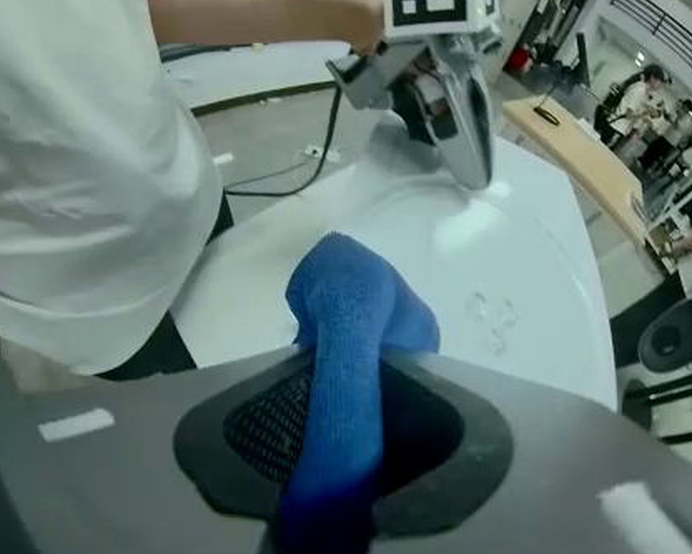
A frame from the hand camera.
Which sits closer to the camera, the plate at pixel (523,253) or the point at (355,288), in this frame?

point at (355,288)

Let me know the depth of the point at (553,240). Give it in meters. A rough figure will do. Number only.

0.22

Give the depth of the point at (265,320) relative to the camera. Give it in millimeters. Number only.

403

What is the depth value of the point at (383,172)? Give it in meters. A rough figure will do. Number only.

0.21

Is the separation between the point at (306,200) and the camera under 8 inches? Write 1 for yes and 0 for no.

0

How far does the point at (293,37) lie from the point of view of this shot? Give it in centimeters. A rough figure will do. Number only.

19

